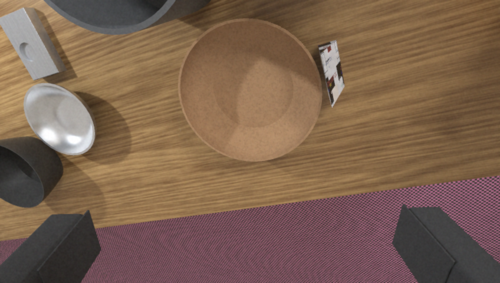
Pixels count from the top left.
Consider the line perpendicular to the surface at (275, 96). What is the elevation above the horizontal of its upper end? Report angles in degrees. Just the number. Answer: 90
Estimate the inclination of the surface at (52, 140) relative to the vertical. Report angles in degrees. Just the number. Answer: 28
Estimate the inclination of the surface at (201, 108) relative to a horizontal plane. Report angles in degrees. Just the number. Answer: 41
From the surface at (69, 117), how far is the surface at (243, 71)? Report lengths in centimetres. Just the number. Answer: 24
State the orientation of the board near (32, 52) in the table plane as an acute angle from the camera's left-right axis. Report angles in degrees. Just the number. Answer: 74
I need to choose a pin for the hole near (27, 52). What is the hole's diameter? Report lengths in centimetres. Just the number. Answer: 2
